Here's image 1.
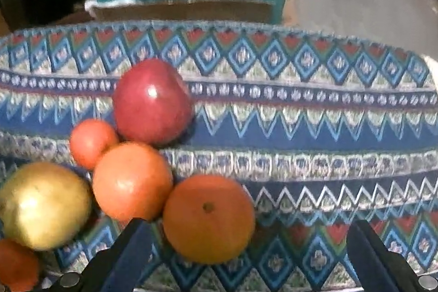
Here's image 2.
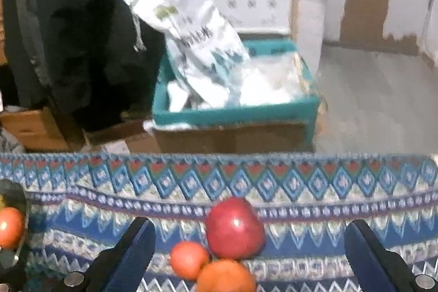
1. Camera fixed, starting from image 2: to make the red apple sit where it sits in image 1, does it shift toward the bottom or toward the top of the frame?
toward the top
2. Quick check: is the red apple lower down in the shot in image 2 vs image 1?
yes
